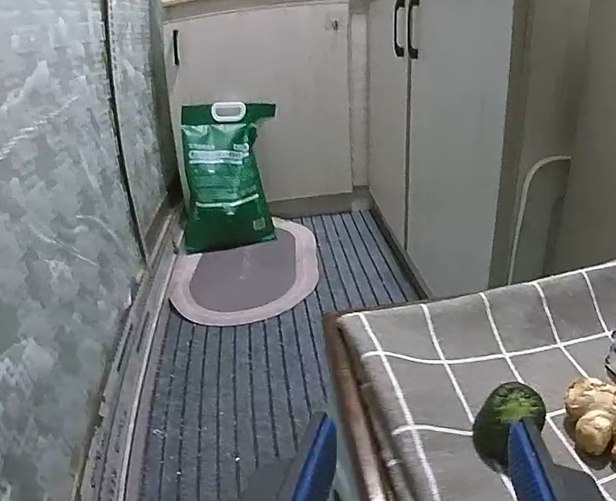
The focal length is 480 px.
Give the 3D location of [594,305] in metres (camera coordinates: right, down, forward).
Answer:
(0.154, 0.028, 0.222)

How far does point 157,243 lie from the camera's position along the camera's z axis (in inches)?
46.88

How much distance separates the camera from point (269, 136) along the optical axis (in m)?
1.395

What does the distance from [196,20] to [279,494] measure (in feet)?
4.516

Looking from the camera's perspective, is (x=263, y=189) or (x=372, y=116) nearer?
(x=372, y=116)

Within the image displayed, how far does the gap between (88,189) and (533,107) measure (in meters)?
0.688

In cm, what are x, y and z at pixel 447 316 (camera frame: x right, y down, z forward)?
(6.8, 3.2, 22.4)

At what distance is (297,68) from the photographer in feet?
4.293

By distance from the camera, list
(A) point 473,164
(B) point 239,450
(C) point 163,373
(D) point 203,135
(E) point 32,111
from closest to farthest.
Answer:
(E) point 32,111, (A) point 473,164, (B) point 239,450, (C) point 163,373, (D) point 203,135

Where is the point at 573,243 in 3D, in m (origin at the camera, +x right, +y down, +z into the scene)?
(0.325, -0.014, 0.521)

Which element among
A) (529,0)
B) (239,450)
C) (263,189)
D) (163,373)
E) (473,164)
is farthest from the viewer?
(263,189)

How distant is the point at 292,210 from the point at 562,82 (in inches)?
42.64

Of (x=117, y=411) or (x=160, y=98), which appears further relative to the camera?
(x=160, y=98)

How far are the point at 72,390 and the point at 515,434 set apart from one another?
2.081 feet

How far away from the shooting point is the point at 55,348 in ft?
1.833

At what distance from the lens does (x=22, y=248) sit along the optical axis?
0.509 meters

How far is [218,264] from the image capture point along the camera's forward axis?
4.217 ft

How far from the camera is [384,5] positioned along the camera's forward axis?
3.539 ft

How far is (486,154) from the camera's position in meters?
0.611

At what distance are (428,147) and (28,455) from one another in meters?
0.812

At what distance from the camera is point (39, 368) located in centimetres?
50.7

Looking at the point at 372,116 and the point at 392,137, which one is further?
the point at 372,116

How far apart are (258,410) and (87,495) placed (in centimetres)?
35.2
